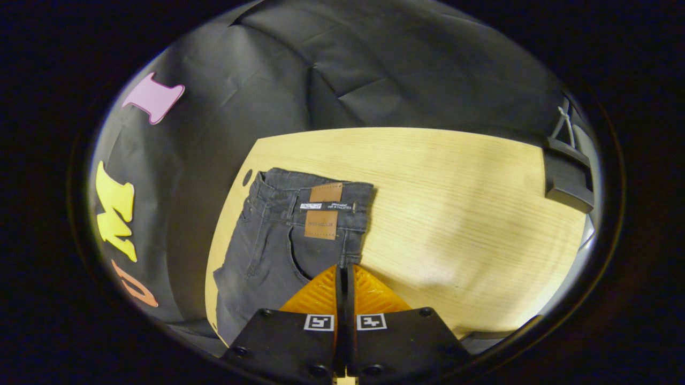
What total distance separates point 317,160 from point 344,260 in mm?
175

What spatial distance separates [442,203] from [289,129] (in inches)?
25.63

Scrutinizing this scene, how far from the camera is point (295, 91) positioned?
1.772 ft

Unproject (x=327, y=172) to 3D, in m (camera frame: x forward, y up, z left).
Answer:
(0.227, 0.037, 0.022)

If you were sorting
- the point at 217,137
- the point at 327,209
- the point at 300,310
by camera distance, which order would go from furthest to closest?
the point at 217,137, the point at 327,209, the point at 300,310

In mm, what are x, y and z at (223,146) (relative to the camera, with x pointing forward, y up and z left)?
(475, 205, 428)

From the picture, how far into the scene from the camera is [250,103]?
1.546 feet

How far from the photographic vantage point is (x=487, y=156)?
0.11m

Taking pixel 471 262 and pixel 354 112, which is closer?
pixel 471 262

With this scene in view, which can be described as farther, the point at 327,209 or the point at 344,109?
the point at 344,109

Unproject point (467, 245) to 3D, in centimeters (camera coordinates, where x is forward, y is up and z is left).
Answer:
(10.2, -4.3, -9.5)

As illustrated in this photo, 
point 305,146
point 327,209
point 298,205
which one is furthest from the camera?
point 305,146

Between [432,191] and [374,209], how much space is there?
2.32 inches

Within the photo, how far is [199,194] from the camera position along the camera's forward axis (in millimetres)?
443

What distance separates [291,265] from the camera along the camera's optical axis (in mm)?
172

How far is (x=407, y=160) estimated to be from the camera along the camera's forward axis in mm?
163

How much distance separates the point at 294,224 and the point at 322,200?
0.167ft

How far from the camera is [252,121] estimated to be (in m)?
0.51

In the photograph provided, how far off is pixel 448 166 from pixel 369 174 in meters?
0.08

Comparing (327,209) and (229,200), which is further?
(229,200)

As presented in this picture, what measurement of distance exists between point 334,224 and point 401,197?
0.07 meters

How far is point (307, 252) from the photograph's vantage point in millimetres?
167

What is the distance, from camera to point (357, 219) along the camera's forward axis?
5.96 inches
